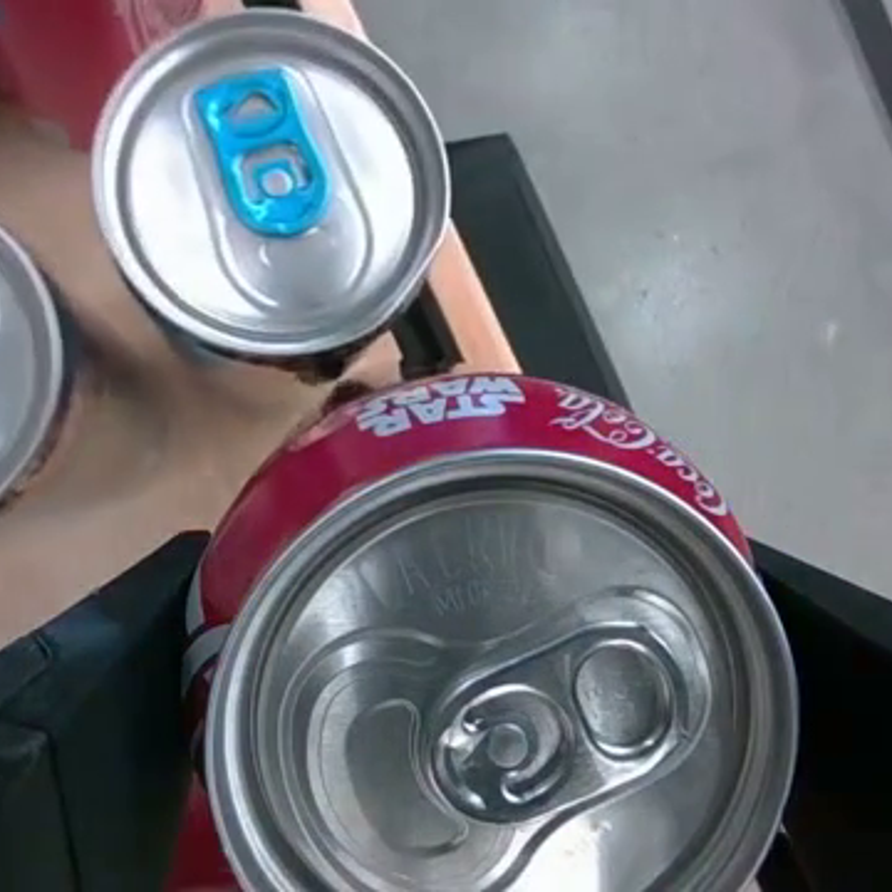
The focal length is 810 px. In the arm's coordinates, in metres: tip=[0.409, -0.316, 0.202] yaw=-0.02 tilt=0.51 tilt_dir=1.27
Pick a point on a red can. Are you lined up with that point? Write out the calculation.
Red can: at (50, 48)
Where the gripper would land: (489, 574)
Offset right in the image ≈ -0.081 m
Offset up in the image ≈ 0.110 m
Image right, in the arm's axes = (cos(yaw), sin(yaw)) = (cos(-0.02), sin(-0.02)) = (1.000, -0.020)
Image up, in the arm's axes = (-sin(yaw), cos(yaw)) = (0.020, 1.000)
Move = offset right * image right + offset up * image up = -0.081 * (1.000, -0.020) + 0.110 * (0.020, 1.000) = (-0.079, 0.112) m
Target = tip + move = (0.409, -0.316) + (-0.079, 0.112) = (0.330, -0.204) m
Length of the move = sqrt((-0.079)^2 + 0.112^2) = 0.137 m
Lined up (within 0.02 m)? 0.137 >= 0.02, so no
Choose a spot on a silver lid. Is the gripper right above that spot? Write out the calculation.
Silver lid: at (271, 169)
Where the gripper would land: (489, 574)
Offset right in the image ≈ -0.031 m
Offset up in the image ≈ 0.060 m
Image right, in the arm's axes = (cos(yaw), sin(yaw)) = (cos(-0.02), sin(-0.02)) = (1.000, -0.020)
Image up, in the arm's axes = (-sin(yaw), cos(yaw)) = (0.020, 1.000)
Move = offset right * image right + offset up * image up = -0.031 * (1.000, -0.020) + 0.060 * (0.020, 1.000) = (-0.030, 0.061) m
Target = tip + move = (0.409, -0.316) + (-0.030, 0.061) = (0.379, -0.255) m
Length of the move = sqrt((-0.030)^2 + 0.061^2) = 0.068 m
Lined up (within 0.02 m)? 0.068 >= 0.02, so no
